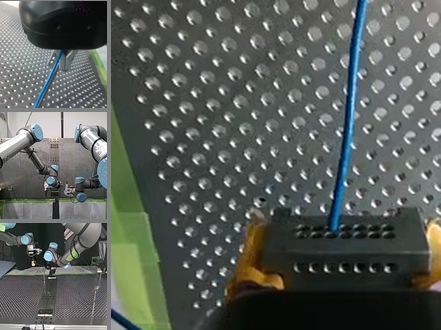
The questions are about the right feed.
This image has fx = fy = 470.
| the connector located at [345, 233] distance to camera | 12.0 centimeters. |
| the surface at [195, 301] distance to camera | 41.1 centimeters. |
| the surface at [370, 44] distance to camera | 31.5 centimeters. |
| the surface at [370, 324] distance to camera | 7.6 centimeters. |
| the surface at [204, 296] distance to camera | 41.0 centimeters. |
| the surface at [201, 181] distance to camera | 37.3 centimeters. |
